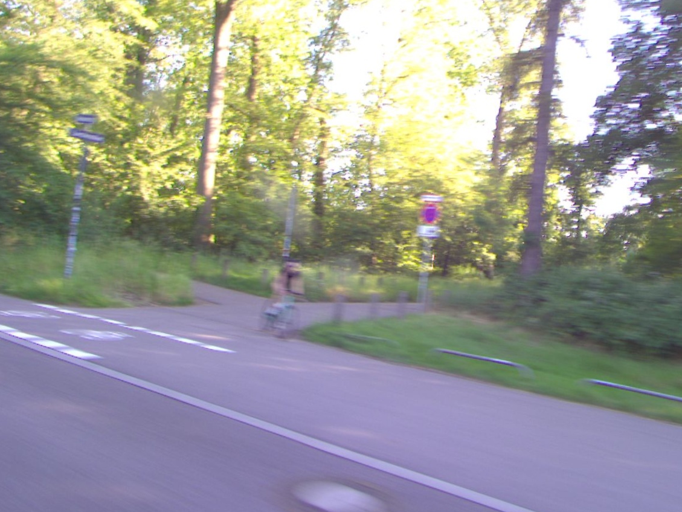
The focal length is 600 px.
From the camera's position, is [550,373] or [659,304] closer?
[550,373]

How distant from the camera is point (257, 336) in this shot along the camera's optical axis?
1236 cm

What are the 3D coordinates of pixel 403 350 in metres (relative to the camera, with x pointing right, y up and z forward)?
(1.24, -1.76, 11.47)

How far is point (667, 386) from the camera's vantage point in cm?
1068

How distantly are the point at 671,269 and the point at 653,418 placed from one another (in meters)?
10.8

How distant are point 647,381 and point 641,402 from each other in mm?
2375

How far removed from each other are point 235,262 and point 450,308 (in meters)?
8.93

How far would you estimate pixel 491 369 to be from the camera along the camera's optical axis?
32.9 feet

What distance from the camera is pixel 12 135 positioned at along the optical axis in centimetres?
1755

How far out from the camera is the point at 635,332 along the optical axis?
1242cm

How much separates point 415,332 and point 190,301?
5.84m

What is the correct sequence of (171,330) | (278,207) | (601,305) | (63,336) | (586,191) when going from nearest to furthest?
(63,336)
(171,330)
(601,305)
(586,191)
(278,207)

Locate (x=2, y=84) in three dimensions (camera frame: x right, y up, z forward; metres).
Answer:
(-9.31, 4.55, 18.10)

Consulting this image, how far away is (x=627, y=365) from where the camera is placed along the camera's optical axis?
11.6m

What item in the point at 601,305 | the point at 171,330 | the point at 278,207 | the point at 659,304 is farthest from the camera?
the point at 278,207

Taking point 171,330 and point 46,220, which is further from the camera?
point 46,220

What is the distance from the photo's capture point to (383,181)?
3269cm

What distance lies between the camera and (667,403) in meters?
8.85

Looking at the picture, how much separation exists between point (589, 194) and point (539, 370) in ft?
34.3

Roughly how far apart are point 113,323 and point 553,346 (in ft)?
30.3

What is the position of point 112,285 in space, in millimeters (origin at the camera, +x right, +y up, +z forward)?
(-5507, -696, 15389)

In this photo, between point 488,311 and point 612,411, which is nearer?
point 612,411

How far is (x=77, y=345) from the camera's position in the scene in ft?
29.1
